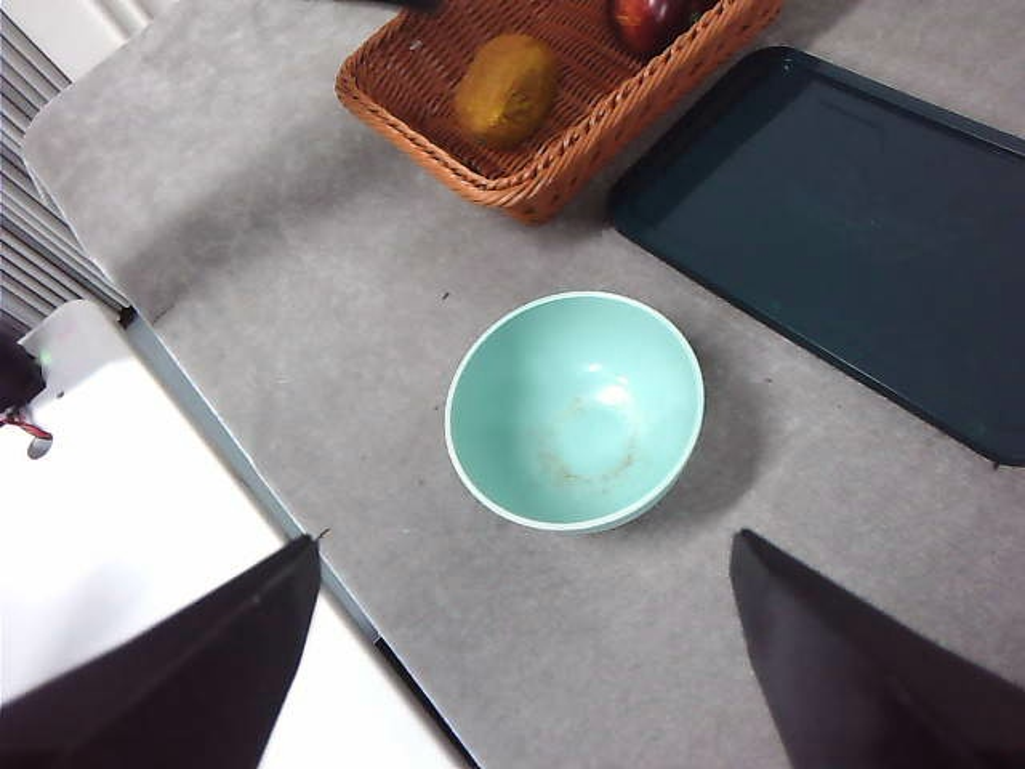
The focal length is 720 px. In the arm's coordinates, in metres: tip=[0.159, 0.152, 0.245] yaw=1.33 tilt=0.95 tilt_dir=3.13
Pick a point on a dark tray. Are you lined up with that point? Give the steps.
Dark tray: pixel (849, 209)
Spot straight below the gripper: (680, 717)
Gap right in the image ≈ 0.118 m
Gap up in the image ≈ 0.248 m
Image right, in the arm's axes = (cos(yaw), sin(yaw)) = (cos(1.33), sin(1.33)) = (0.238, 0.971)
Image up, in the arm's axes = (-sin(yaw), cos(yaw)) = (-0.971, 0.238)
Move = gap right × image right + gap up × image up = 0.118 × (0.238, 0.971) + 0.248 × (-0.971, 0.238) = (-0.213, 0.174) m
Goal = tip + move = (0.159, 0.152) + (-0.213, 0.174) = (-0.054, 0.326) m
Distance to move = √((-0.213)² + 0.174²) = 0.275 m
Lined up (within 0.02 m)? 0.275 ≥ 0.02, so no
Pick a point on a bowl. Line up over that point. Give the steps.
Bowl: pixel (574, 407)
Spot straight below the gripper: (680, 717)
Gap right in the image ≈ -0.039 m
Gap up in the image ≈ 0.150 m
Image right, in the arm's axes = (cos(yaw), sin(yaw)) = (cos(1.33), sin(1.33)) = (0.238, 0.971)
Image up, in the arm's axes = (-sin(yaw), cos(yaw)) = (-0.971, 0.238)
Move = gap right × image right + gap up × image up = -0.039 × (0.238, 0.971) + 0.150 × (-0.971, 0.238) = (-0.155, -0.002) m
Goal = tip + move = (0.159, 0.152) + (-0.155, -0.002) = (0.004, 0.150) m
Distance to move = √((-0.155)² + (-0.002)²) = 0.155 m
Lined up before moving (within 0.02 m)? 0.155 ≥ 0.02, so no
